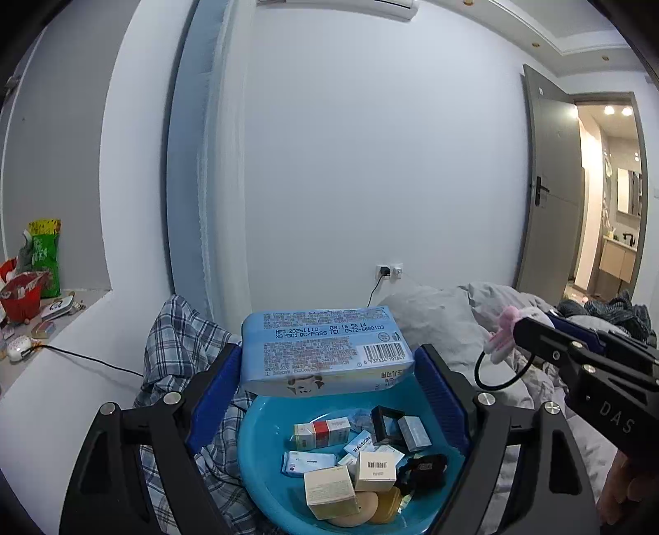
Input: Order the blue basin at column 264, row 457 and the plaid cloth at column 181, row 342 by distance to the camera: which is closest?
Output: the blue basin
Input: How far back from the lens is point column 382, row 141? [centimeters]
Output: about 125.1 centimeters
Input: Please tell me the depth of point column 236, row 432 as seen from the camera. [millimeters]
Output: about 348 millimeters
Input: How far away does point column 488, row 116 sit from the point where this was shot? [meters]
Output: about 1.228 meters
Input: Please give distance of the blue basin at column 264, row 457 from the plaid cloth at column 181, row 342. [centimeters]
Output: about 28.3 centimeters
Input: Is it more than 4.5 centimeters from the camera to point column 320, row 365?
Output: yes
